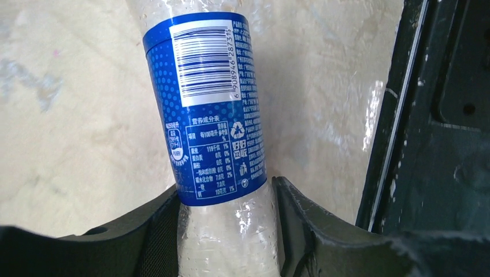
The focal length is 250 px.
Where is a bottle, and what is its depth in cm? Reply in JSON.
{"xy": [196, 36], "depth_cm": 9.0}
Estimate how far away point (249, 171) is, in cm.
10.3
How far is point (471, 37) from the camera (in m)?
0.13
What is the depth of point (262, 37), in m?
0.16
